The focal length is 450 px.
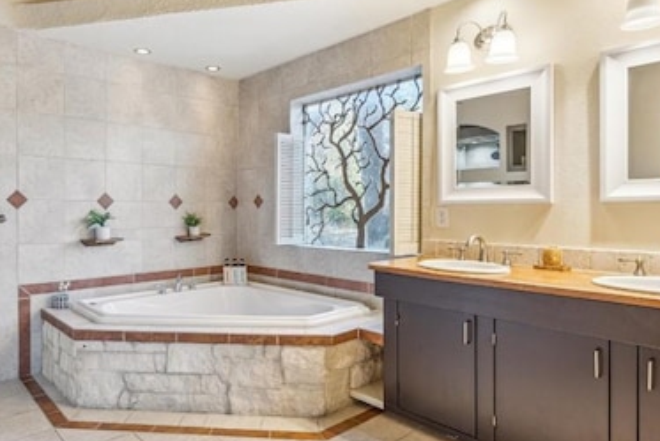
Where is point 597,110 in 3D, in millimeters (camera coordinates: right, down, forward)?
(1241, -534, 2418)

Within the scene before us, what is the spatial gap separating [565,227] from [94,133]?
3.12 metres

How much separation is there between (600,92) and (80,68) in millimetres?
3245

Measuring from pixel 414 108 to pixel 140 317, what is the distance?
2.27m

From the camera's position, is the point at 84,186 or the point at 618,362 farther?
the point at 84,186

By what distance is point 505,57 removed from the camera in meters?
2.55

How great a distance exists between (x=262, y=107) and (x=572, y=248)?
2.62 meters

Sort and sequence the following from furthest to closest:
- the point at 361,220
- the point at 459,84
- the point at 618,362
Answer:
1. the point at 361,220
2. the point at 459,84
3. the point at 618,362

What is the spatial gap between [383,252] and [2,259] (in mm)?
2674

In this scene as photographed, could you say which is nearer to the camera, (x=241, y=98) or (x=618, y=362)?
(x=618, y=362)

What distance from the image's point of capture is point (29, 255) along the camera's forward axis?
2.91 metres

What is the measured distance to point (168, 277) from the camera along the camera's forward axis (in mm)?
3727

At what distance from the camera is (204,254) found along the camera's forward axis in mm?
3991

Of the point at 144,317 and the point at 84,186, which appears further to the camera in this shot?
the point at 84,186

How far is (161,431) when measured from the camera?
235 centimetres

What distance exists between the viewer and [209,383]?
260 cm

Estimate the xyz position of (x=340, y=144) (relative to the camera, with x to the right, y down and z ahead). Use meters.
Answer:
(0.05, -0.63, 3.76)

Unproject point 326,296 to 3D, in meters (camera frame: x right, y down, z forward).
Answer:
(-0.07, 0.59, 3.62)

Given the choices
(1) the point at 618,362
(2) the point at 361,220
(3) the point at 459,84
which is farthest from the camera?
(2) the point at 361,220

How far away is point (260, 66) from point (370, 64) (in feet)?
3.43

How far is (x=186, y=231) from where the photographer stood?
384 centimetres

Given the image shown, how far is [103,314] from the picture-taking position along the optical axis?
8.80 ft

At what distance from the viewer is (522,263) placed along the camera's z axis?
2664 mm
